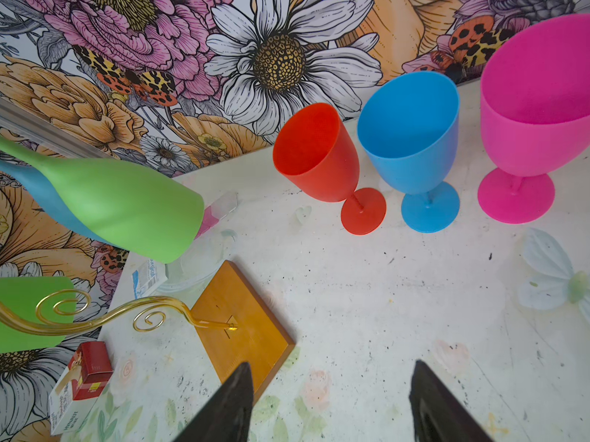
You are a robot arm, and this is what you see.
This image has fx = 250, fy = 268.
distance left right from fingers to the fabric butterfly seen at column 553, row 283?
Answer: It's 22.7cm to the right.
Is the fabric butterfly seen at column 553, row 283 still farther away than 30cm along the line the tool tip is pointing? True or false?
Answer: false
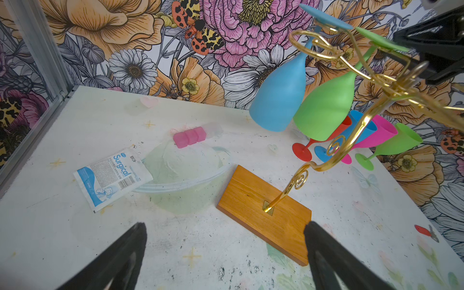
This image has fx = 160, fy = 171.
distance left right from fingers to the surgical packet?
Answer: It's 23.2cm to the left.
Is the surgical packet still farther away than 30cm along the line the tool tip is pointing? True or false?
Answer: false
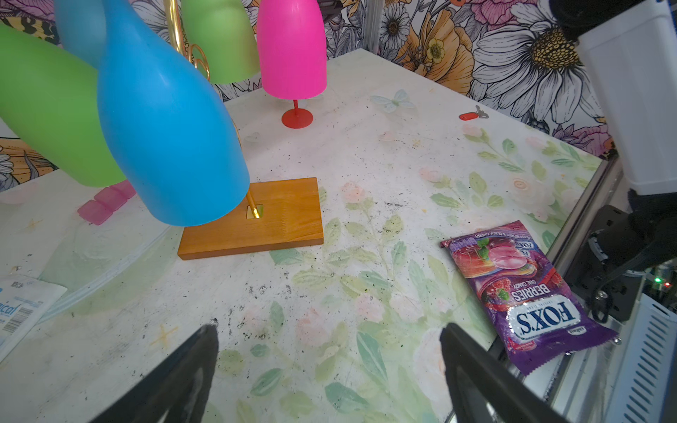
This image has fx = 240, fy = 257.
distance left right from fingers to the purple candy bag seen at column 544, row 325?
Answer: It's 25.4cm to the right.
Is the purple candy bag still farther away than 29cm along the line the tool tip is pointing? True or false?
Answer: false
